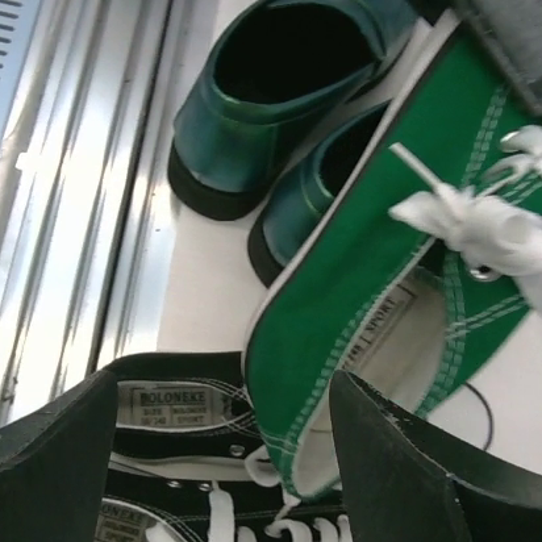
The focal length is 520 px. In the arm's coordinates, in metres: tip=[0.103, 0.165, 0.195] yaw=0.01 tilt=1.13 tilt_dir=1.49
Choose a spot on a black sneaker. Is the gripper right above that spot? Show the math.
Black sneaker: pixel (186, 417)
Going straight down, the gripper lands at: (179, 417)
Gap right in the image ≈ 0.003 m
Gap up in the image ≈ 0.000 m
Image right, in the arm's axes = (cos(yaw), sin(yaw)) = (cos(0.01), sin(0.01)) = (1.000, 0.010)
Image up, in the arm's axes = (-sin(yaw), cos(yaw)) = (-0.010, 1.000)
Move = gap right × image right + gap up × image up = 0.003 × (1.000, 0.010) + 0.000 × (-0.010, 1.000) = (0.003, 0.000) m
New position = tip + move = (0.103, 0.165) + (0.003, 0.000) = (0.106, 0.165) m
Length of the move = √(0.003² + 0.000²) = 0.003 m
Lined up (within 0.02 m)? 0.003 < 0.02, so yes
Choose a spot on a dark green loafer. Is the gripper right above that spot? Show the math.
Dark green loafer: pixel (291, 59)
Going straight down, the gripper lands at: (179, 417)
Gap right in the image ≈ 0.068 m
Gap up in the image ≈ 0.235 m
Image right, in the arm's axes = (cos(yaw), sin(yaw)) = (cos(0.01), sin(0.01)) = (1.000, 0.010)
Image up, in the arm's axes = (-sin(yaw), cos(yaw)) = (-0.010, 1.000)
Move = gap right × image right + gap up × image up = 0.068 × (1.000, 0.010) + 0.235 × (-0.010, 1.000) = (0.066, 0.236) m
New position = tip + move = (0.103, 0.165) + (0.066, 0.236) = (0.169, 0.401) m
Length of the move = √(0.066² + 0.236²) = 0.245 m
Lined up (within 0.02 m)? 0.245 ≥ 0.02, so no
